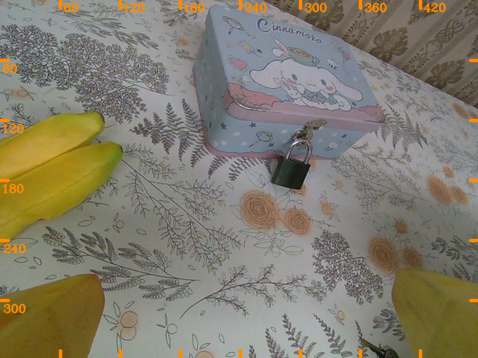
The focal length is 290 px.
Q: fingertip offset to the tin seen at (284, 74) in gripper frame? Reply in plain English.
About 0.037 metres to the right, 0.042 metres up and 0.213 metres forward.

